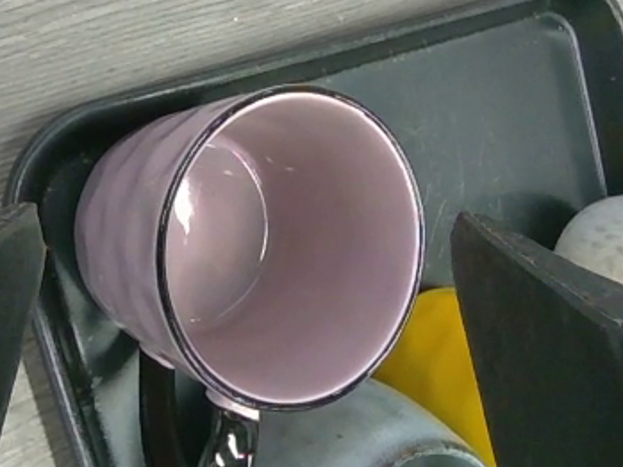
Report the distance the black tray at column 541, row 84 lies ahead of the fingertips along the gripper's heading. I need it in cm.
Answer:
18.3 centimeters.
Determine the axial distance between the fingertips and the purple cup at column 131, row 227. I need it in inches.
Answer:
0.7 inches.
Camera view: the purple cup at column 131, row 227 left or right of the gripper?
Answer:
Left.
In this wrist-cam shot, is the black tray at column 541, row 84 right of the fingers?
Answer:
Yes.
